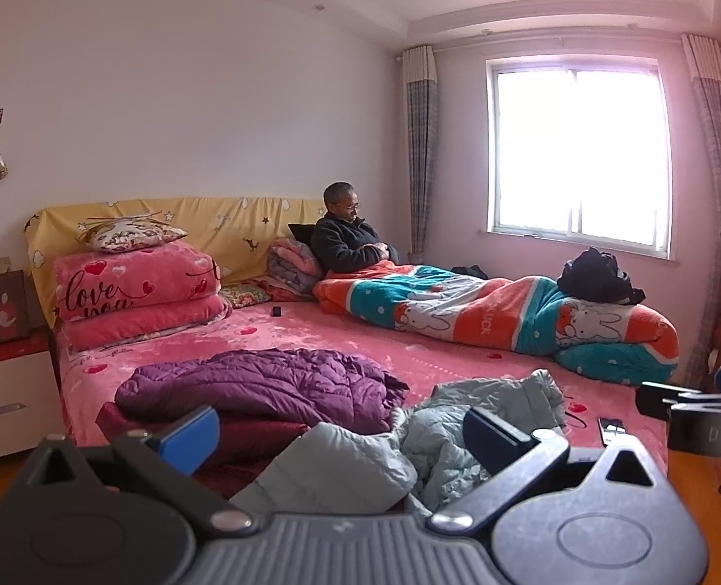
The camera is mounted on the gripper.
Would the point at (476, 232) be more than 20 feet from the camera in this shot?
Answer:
Nope.
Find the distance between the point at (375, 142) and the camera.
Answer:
~9.0 feet.
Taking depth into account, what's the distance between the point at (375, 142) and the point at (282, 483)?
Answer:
~8.9 feet.
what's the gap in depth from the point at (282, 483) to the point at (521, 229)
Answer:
~6.8 feet.
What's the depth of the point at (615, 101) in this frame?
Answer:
~6.2 feet.
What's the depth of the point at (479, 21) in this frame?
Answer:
~7.3 feet.
